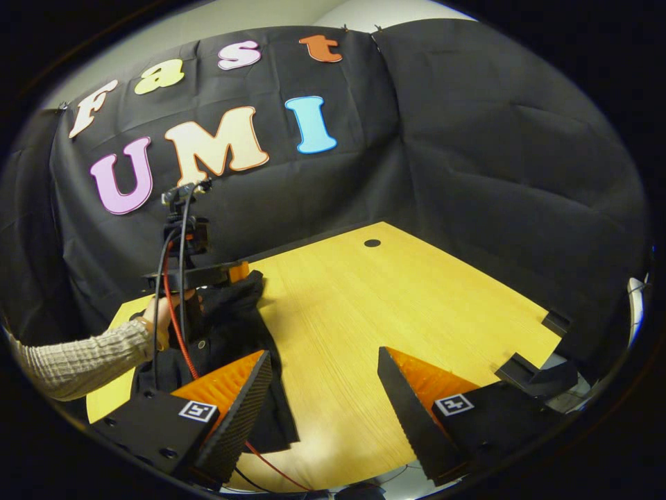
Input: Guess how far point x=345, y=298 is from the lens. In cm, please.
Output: Close to 45.6 cm.
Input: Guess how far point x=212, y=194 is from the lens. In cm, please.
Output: Roughly 72.8 cm from the viewpoint.
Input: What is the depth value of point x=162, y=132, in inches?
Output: Depth: 22.1 in.
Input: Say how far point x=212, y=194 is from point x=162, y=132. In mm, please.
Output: Just about 373 mm.
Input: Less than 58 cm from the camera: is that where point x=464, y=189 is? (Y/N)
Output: N
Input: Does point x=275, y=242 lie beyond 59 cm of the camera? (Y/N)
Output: Y
